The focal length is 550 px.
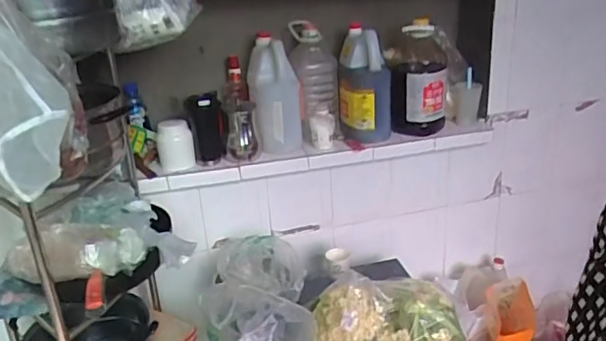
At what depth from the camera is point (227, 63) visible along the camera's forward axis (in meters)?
1.669

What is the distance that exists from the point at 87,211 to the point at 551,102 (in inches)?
58.05

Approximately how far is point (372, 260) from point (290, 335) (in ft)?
2.067

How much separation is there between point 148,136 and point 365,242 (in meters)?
0.777

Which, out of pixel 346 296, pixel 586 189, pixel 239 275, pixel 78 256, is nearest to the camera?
pixel 78 256

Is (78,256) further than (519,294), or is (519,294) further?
(519,294)

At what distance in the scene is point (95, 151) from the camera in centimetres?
109.1

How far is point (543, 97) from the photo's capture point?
5.867 ft

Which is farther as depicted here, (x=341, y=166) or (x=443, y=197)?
(x=443, y=197)

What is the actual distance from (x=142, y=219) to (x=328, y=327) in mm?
519

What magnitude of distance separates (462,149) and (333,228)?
1.572ft

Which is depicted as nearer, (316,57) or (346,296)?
(346,296)

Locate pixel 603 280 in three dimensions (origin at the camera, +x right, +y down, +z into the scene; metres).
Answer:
(0.148, 0.054, 0.269)

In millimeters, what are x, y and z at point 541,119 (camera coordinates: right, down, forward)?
(795, -169, 1818)

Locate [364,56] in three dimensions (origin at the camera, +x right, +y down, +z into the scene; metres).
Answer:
(0.171, -0.318, 1.526)

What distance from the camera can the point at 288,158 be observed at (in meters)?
1.576

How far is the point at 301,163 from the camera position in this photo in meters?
1.585

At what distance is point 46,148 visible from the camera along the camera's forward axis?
0.816 m

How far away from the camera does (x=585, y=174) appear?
192.9 cm

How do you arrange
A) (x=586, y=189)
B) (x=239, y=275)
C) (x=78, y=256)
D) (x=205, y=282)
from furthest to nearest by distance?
(x=586, y=189), (x=205, y=282), (x=239, y=275), (x=78, y=256)

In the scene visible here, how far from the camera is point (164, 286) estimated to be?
168.1 cm

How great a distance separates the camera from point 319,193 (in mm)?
1662

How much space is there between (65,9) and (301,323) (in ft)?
2.773
